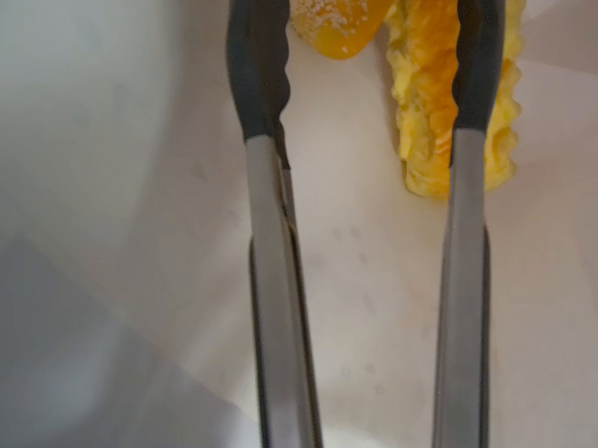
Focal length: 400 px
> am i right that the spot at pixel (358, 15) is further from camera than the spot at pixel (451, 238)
Yes
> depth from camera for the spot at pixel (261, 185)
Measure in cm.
About 9.0 cm
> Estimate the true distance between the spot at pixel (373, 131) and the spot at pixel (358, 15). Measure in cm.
About 6.5 cm
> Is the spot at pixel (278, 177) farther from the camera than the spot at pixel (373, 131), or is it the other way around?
The spot at pixel (373, 131)
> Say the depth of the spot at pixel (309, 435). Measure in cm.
About 7.2 cm
